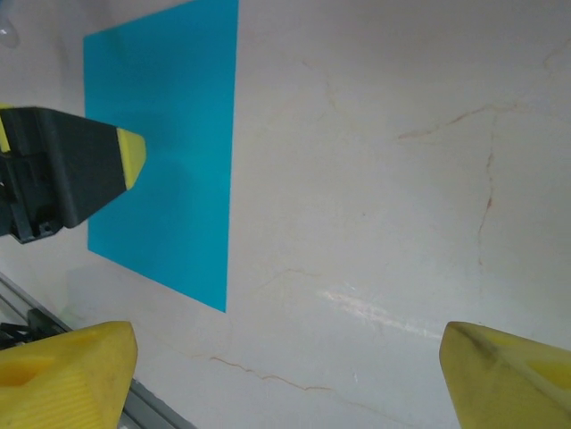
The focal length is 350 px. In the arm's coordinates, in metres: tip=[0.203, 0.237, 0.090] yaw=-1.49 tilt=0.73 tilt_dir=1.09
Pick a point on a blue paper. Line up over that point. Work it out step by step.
Blue paper: at (161, 69)
Spot straight below the gripper: (395, 276)
Gap right in the picture ≈ -0.170 m
Gap up in the picture ≈ 0.119 m
Picture right, in the arm's axes = (cos(yaw), sin(yaw)) = (cos(-1.49), sin(-1.49)) = (0.081, -0.997)
Picture up, in the arm's axes = (-sin(yaw), cos(yaw)) = (0.997, 0.081)
Move = gap right × picture right + gap up × picture up = -0.170 × (0.081, -0.997) + 0.119 × (0.997, 0.081) = (0.105, 0.179) m
Target = tip + move = (0.203, 0.237) + (0.105, 0.179) = (0.308, 0.416) m
Length of the move = √(0.105² + 0.179²) = 0.208 m
Lined up before moving (within 0.02 m)? 0.208 ≥ 0.02, so no
